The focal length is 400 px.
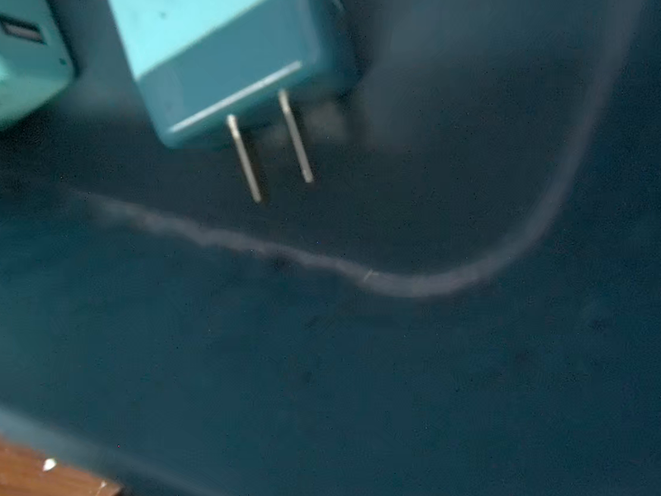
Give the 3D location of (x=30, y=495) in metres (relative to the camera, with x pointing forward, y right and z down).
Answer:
(0.163, -0.133, 0.102)

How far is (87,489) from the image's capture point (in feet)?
0.498

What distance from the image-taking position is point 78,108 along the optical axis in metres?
0.109

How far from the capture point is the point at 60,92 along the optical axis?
0.359 feet

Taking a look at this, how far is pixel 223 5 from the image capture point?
70mm

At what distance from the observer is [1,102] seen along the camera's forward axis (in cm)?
9.5

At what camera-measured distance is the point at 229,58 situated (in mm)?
71

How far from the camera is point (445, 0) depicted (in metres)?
0.086

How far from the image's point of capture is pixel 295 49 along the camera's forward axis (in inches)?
2.74

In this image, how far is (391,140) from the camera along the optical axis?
0.304 feet

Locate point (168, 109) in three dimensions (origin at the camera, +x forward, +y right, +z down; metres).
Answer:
(0.076, -0.031, -0.024)
